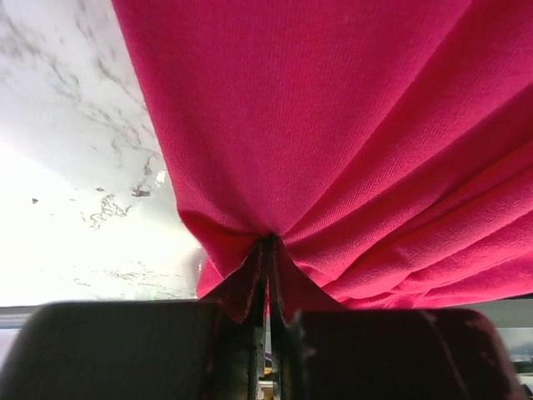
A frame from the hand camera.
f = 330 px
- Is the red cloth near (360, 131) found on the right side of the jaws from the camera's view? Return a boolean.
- true
